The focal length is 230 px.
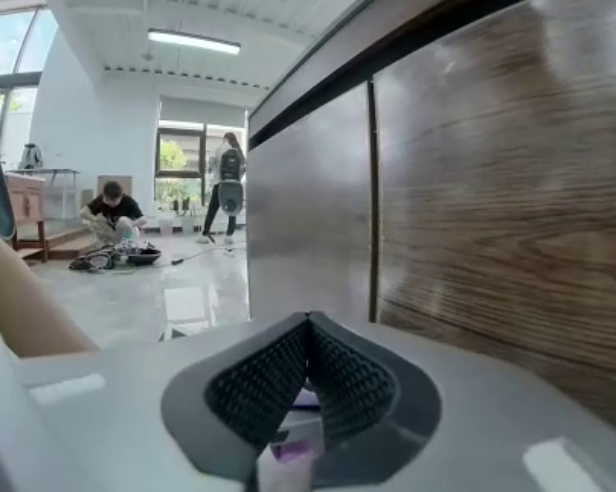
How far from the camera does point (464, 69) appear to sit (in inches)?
3.91

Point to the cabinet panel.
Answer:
(586, 201)

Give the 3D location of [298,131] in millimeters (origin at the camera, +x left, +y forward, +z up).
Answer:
(14, 281, 151)

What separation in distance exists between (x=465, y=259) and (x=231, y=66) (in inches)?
177.39

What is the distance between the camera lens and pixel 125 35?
186.4 centimetres

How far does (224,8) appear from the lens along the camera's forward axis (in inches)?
69.27

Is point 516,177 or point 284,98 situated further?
point 284,98

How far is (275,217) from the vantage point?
0.377 meters

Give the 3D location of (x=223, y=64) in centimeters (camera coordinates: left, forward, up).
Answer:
(148.5, 303.9, 302.3)

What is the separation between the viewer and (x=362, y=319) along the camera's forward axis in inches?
8.72

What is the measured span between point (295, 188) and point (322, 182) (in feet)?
0.221

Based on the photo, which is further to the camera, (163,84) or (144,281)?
(163,84)

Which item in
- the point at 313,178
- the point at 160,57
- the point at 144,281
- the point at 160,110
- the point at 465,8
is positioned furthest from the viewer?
the point at 160,110

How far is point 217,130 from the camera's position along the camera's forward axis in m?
4.016

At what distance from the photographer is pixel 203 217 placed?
4017mm

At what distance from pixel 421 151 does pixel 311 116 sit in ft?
0.524

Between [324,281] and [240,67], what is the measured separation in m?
4.419

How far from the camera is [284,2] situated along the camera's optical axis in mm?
1724
